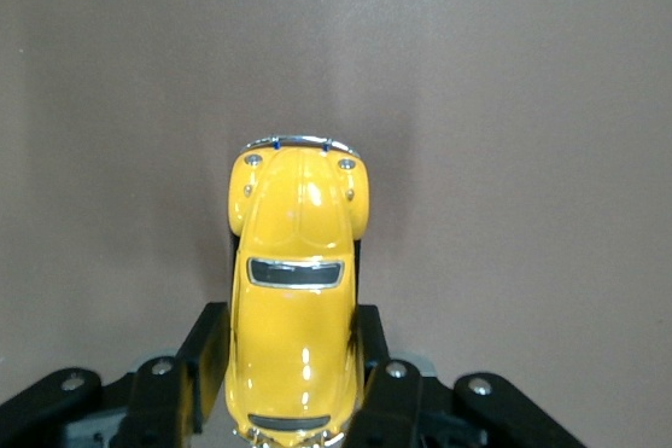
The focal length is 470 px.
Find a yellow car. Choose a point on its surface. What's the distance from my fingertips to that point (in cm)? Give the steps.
Where the fingertips would meet: pixel (293, 330), depth ~ 16.4 cm
Yellow car: pixel (298, 205), depth ~ 14.2 cm
Forward = object depth - fingertip depth = 14.2 - 16.4 = -2.2 cm
Right of the fingertips ~ 0.3 cm
Down from the fingertips ~ -4.6 cm
Total distance = sqrt(forward**2 + right**2 + down**2) = sqrt((-2.2)**2 + 0.3**2 + (-4.6)**2) = 5.1 cm
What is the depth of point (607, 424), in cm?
18.7
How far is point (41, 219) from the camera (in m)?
0.17
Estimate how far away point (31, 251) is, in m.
0.17
